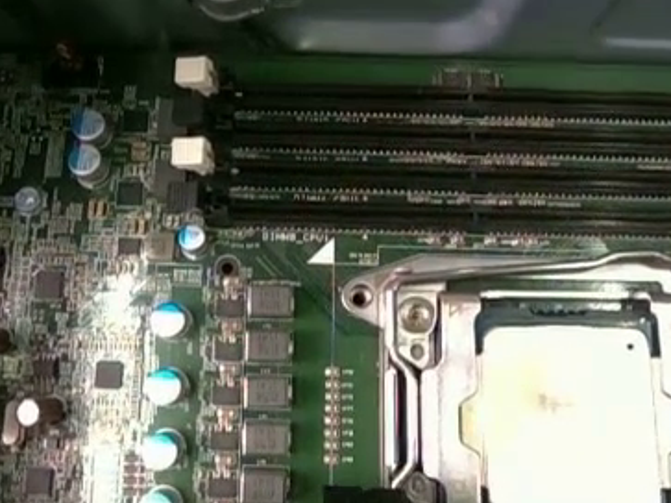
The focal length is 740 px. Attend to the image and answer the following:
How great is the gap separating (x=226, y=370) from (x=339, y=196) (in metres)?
0.050

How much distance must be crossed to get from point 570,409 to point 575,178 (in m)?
0.056

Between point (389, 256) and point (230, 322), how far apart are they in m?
0.041

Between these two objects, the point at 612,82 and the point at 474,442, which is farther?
the point at 612,82

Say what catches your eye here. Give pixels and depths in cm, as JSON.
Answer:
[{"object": "cpu cover", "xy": [431, 385], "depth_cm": 16.9}]

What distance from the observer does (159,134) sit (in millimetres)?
180

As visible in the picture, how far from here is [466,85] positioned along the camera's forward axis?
0.616 ft

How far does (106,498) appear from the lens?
6.56 inches

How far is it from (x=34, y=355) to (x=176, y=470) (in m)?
0.043

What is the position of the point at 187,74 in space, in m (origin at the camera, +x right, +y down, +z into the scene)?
(-0.034, -0.041, 0.168)

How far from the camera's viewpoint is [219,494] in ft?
0.548

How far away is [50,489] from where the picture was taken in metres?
0.166

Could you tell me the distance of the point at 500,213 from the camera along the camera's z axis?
181mm

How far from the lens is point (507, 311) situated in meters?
0.174

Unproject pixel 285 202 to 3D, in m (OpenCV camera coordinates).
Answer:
(-0.012, -0.012, 0.179)

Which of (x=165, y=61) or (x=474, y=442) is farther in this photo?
(x=165, y=61)

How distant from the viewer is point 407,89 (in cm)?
18.6
